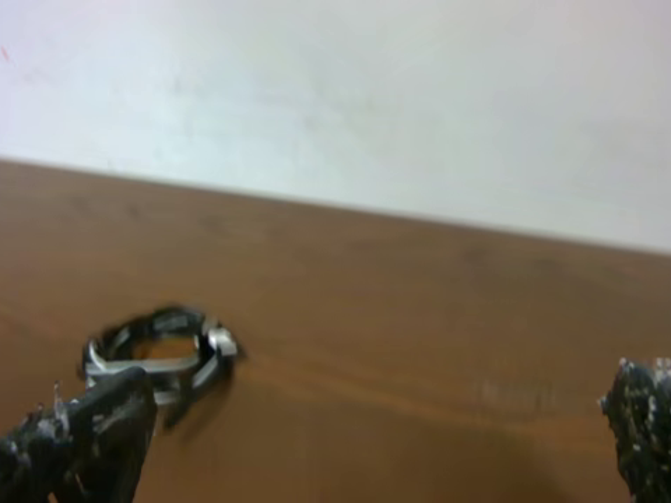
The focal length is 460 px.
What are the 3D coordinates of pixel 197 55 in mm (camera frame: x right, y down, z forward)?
(-181, -260, 612)

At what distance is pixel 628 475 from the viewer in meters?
0.083

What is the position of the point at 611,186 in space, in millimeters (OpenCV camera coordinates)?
(342, -81, 533)

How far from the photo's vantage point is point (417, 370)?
1.189ft

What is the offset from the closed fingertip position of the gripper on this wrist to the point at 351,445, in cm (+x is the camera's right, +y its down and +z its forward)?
(0.4, 9.4, 20.7)

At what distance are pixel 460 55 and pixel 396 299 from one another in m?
0.300

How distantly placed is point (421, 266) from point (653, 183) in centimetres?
30.5

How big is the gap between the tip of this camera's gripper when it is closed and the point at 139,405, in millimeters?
45

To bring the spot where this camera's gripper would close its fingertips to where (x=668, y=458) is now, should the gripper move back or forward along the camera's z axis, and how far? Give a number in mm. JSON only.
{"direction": "back", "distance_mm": 23}

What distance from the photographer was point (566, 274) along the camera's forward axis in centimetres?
49.6

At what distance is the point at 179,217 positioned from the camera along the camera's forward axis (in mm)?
605

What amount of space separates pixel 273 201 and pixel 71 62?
13.74 inches

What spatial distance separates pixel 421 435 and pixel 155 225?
42.4 centimetres

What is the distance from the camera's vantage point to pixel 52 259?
507 mm

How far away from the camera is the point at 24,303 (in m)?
0.437

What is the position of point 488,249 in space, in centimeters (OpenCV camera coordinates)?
(18.8, -0.3, 54.4)

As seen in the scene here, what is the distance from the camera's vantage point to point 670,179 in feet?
1.673

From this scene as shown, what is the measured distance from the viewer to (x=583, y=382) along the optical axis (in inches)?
13.77

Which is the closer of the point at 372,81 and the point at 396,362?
the point at 396,362

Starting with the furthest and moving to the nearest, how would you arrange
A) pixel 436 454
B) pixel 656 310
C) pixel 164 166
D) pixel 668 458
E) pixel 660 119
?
1. pixel 164 166
2. pixel 660 119
3. pixel 656 310
4. pixel 436 454
5. pixel 668 458

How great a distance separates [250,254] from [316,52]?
0.266 m

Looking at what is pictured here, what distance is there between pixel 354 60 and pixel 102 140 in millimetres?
415

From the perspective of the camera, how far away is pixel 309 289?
0.464 meters

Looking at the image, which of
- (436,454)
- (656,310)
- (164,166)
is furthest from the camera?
(164,166)

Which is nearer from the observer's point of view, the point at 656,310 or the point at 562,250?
the point at 656,310

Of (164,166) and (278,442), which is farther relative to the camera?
(164,166)

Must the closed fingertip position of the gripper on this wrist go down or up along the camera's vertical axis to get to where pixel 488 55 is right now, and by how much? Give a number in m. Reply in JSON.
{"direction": "up", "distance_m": 0.262}
